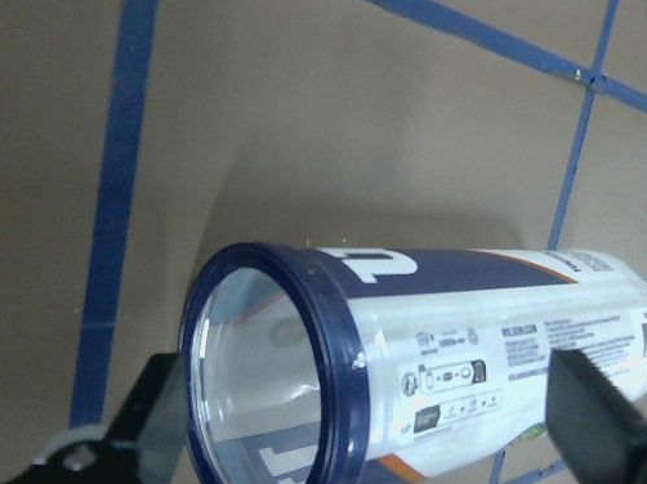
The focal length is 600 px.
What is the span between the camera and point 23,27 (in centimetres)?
14.4

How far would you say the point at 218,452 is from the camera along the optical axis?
0.612ft

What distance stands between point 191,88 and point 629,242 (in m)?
0.322

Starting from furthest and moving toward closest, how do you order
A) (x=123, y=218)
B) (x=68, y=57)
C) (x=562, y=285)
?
(x=562, y=285) > (x=123, y=218) > (x=68, y=57)

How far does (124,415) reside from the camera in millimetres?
117

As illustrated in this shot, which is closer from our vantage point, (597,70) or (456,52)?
(456,52)

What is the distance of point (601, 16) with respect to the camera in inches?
11.88

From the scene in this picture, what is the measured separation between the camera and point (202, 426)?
0.189 meters

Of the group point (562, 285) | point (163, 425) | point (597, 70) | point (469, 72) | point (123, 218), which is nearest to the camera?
point (163, 425)

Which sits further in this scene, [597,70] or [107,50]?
[597,70]

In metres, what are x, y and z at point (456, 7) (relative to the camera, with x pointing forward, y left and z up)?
(0.235, -0.053, 0.093)

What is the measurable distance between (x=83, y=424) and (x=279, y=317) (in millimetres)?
67

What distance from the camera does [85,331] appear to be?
175mm

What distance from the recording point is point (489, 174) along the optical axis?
0.906 feet

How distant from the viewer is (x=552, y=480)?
0.407 m

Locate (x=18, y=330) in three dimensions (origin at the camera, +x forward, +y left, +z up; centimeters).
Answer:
(16.3, 8.2, -2.4)

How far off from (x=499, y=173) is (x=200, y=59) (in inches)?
6.32

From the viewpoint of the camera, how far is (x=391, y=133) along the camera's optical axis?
23.0 centimetres

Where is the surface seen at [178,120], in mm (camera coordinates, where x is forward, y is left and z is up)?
(175, 42, 36)

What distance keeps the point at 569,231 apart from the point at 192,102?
239 millimetres

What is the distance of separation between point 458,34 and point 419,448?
0.161m

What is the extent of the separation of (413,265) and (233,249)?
5.5cm

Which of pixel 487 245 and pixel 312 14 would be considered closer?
pixel 312 14
